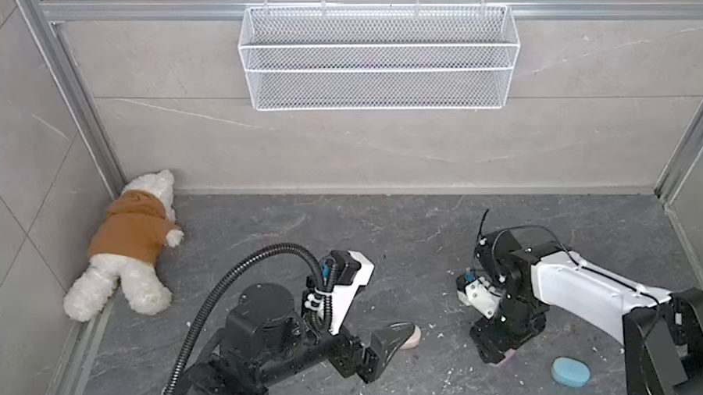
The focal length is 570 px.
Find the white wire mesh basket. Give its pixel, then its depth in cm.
(482, 42), 94.1 cm
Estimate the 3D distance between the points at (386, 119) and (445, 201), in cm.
22.6
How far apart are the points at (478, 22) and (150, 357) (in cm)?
79.5
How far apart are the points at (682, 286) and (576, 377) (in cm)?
32.8
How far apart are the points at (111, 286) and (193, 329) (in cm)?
60.4
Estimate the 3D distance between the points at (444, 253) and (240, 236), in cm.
41.5
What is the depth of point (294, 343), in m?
0.63
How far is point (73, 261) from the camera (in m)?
1.05
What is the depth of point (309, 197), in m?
1.23
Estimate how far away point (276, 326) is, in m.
0.57
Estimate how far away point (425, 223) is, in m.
1.18
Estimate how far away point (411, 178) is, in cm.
124.4
